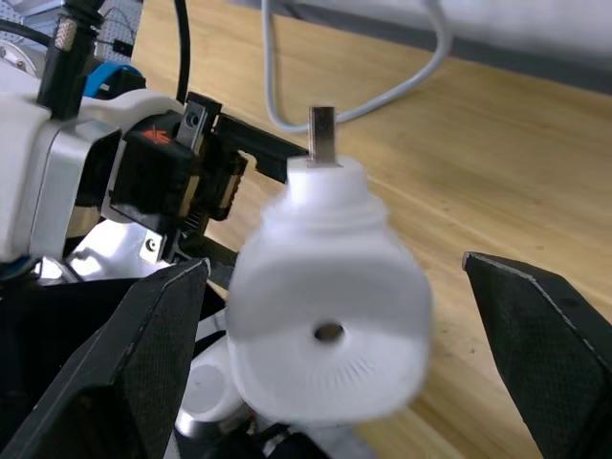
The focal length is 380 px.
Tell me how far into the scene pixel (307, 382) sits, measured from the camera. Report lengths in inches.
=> I'd say 3.7 inches.
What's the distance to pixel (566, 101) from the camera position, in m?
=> I'd say 0.202 meters.
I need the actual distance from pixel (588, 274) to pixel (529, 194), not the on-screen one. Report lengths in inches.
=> 2.1 inches
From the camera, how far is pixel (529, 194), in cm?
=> 21.3 centimeters, roughly.
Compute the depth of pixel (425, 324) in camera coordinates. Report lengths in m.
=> Roughly 0.094 meters.
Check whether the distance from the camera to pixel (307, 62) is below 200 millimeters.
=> no
